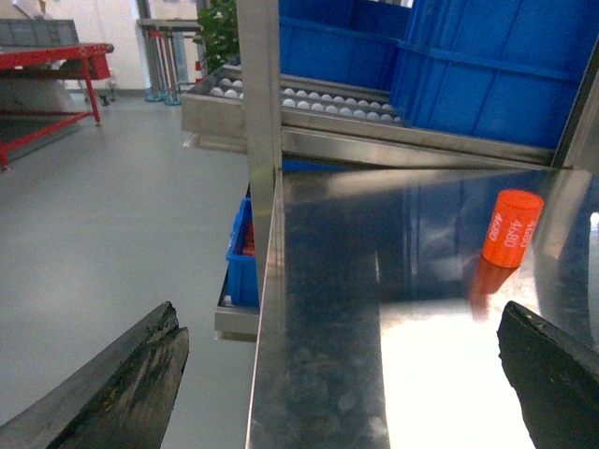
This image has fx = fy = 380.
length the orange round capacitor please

3.7 inches

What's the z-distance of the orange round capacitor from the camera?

16.3 inches

